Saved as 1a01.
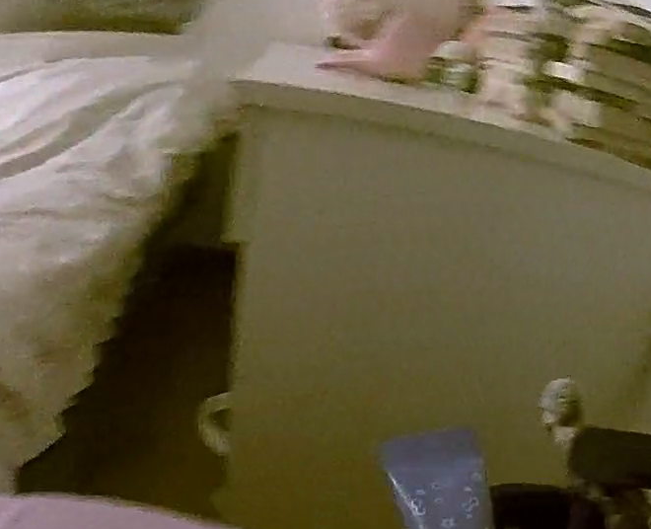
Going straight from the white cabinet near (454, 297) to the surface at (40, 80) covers 1.43 m.
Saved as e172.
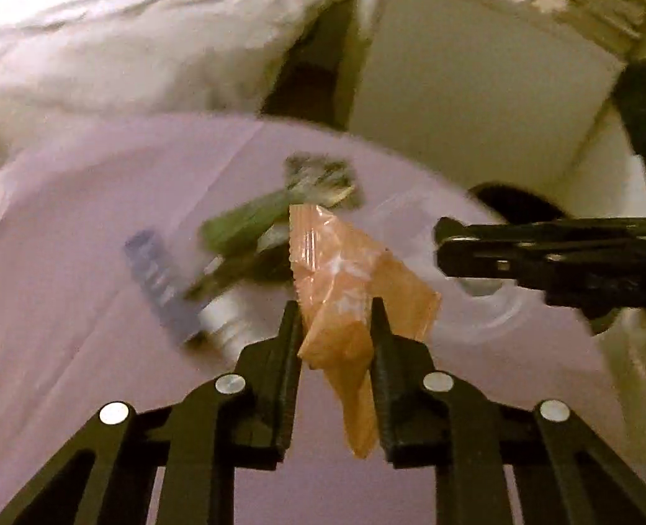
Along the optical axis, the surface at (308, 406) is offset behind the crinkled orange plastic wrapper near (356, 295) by 0.08 m.
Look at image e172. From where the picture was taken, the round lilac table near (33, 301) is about 0.20 m away.
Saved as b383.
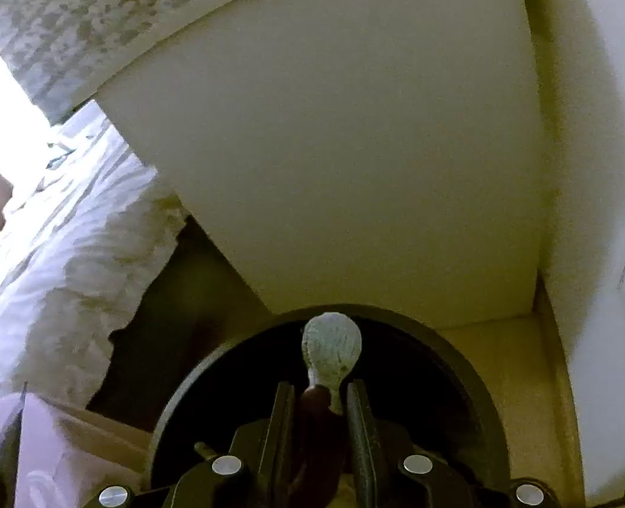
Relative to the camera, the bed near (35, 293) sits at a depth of 0.63 m.
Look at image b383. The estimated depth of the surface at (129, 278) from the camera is 0.75 m.
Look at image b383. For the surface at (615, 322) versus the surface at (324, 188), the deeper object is the surface at (324, 188).
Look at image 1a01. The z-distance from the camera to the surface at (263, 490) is 0.84 m.
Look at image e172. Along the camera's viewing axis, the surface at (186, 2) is 1.05 m out.
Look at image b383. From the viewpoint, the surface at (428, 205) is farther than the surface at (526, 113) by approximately 0.14 m.
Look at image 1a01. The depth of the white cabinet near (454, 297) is 0.73 m.
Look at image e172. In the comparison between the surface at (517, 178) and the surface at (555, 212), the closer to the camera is the surface at (555, 212).
